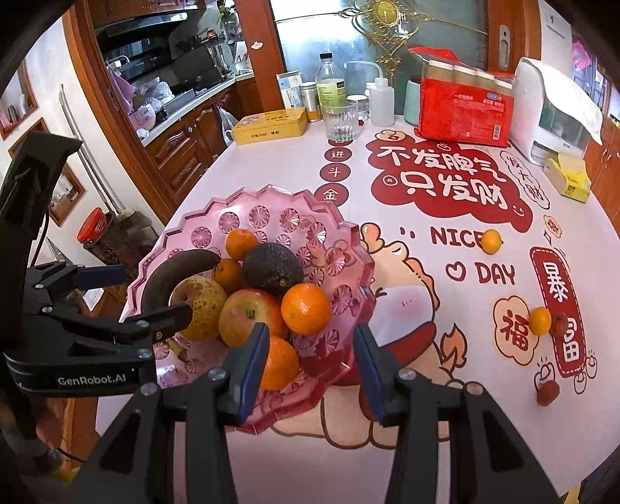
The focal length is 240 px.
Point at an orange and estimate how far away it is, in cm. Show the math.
Position in the image: (306, 307)
Edge pixels: (294, 286), (317, 332)
Size in the image = sqrt((317 - 294)**2 + (332 - 286)**2) = 51 px
True size ~ 4.3 cm
Distance from the camera = focal length * true size / size in the image = 240 * 4.3 / 51 = 20.2 cm
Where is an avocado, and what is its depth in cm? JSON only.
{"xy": [272, 268], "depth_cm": 21.9}
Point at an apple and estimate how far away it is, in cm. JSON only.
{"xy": [248, 307], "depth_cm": 20.6}
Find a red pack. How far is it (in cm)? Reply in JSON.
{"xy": [457, 113], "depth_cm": 36.5}
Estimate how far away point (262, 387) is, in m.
0.163
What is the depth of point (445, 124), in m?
0.393
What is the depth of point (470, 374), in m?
0.185
